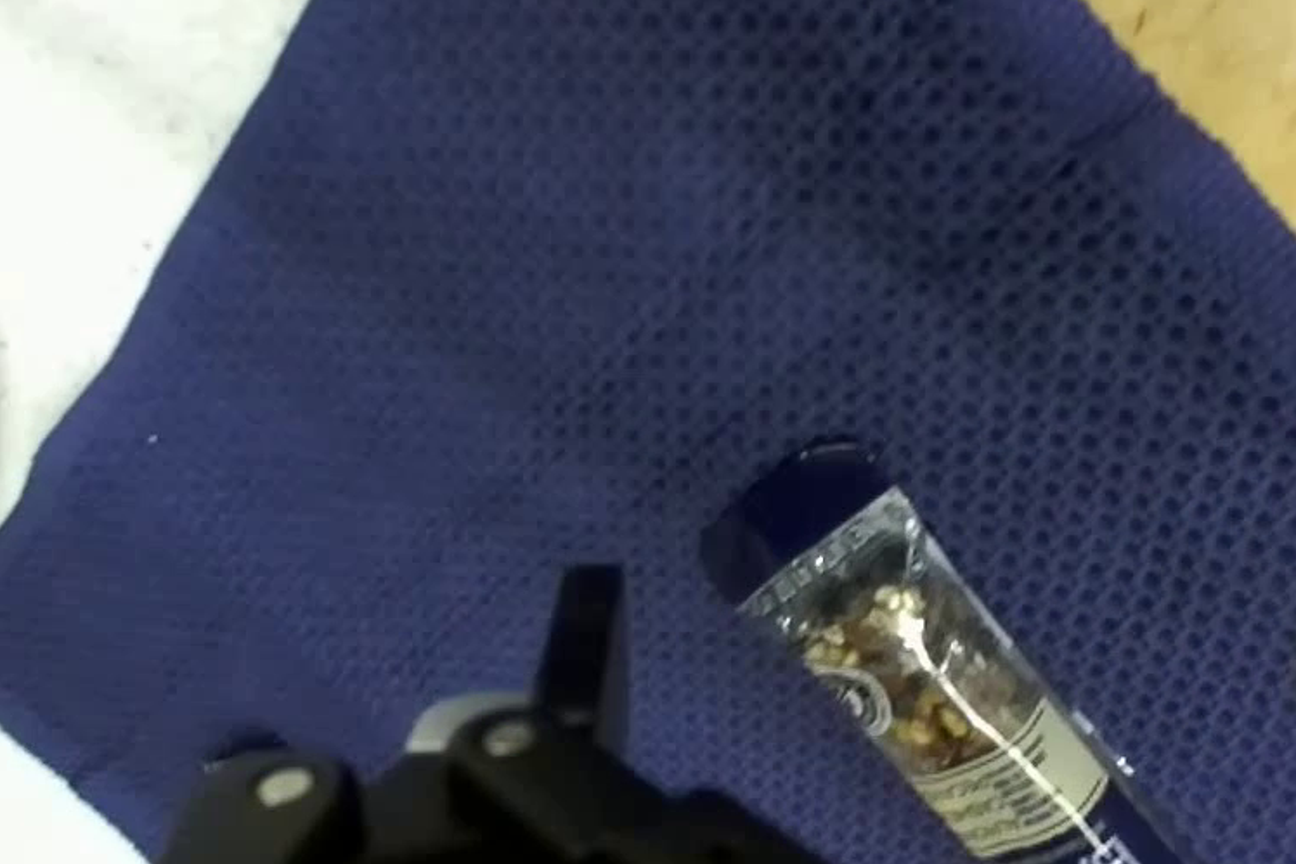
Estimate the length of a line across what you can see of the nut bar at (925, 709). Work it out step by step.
Physical size: about 3.5 cm
Edge pixels: (877, 749), (1011, 639)
Size in pixels = sqrt((1011 - 877)^2 + (749 - 639)^2) = 173 px
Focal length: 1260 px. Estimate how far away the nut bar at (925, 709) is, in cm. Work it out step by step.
Depth = focal length * physical size / size in pixels = 1260 * 3.5 / 173 = 25.5 cm
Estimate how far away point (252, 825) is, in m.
0.101
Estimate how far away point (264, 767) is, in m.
0.110
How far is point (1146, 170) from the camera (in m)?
0.200
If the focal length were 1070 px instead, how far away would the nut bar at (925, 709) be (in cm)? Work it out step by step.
Depth = focal length * physical size / size in pixels = 1070 * 3.5 / 173 = 21.6 cm
